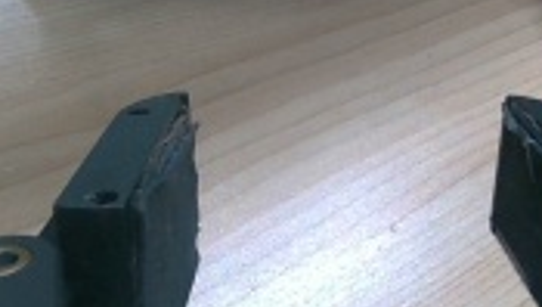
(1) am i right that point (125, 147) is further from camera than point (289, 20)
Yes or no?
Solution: no
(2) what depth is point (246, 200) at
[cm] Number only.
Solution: 19.5
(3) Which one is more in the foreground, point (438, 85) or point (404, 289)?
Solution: point (404, 289)
